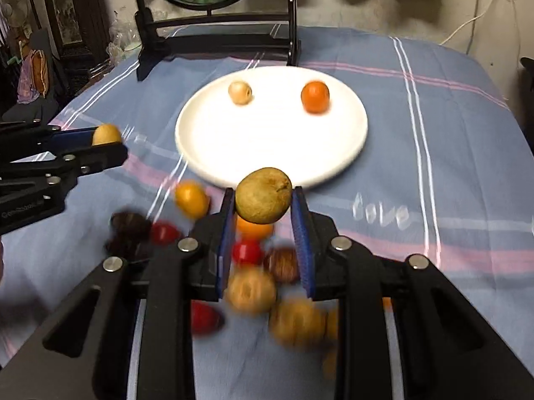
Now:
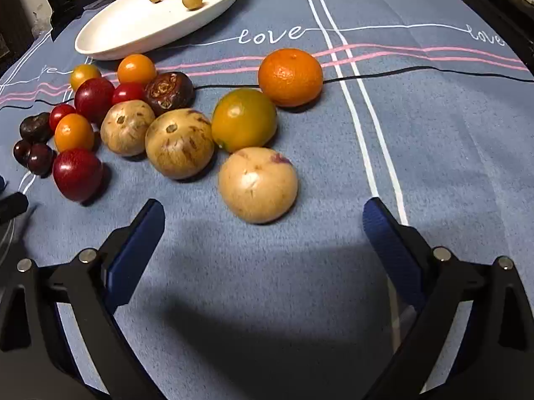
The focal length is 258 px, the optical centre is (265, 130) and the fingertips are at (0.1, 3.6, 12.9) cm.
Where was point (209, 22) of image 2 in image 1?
[329, 178]
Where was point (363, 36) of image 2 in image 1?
[453, 237]
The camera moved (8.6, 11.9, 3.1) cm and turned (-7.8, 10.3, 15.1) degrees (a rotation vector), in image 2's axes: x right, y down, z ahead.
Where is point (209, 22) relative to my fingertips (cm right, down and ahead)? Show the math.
Match in image 1: (329, 178)
Lens distortion: too large to triangulate
Estimated depth ≈ 28.3 cm
Right of the camera ≈ -6.6 cm
Down from the camera ≈ -12.8 cm
Offset = (right, down, depth) - fingertips = (-6.6, -12.8, 28.3) - (0.1, 3.6, 12.9) = (-6.7, -16.4, 15.4) cm
Would closing now pinch that exact spot? no
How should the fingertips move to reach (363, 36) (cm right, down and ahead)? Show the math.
Match in image 1: (453, 237)
Lens distortion: too large to triangulate
Estimated depth ≈ 21.5 cm
Right of the camera ≈ 9.0 cm
Down from the camera ≈ -8.7 cm
Offset = (right, down, depth) - fingertips = (9.0, -8.7, 21.5) - (0.1, 3.6, 12.9) = (8.9, -12.3, 8.6) cm
Would closing now pinch that exact spot? no
